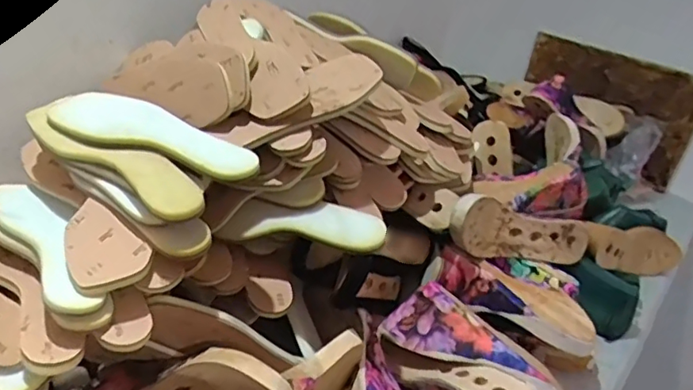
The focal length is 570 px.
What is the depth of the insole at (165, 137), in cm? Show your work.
Endpoints: (48, 110), (259, 168)
Actual size ≈ 22.8 cm
Size in pixels = √((259 - 48)² + (168 - 110)²) = 219 px
Distance = focal length × actual size / size in pixels = 570 × 22.8 / 219 = 59.3 cm
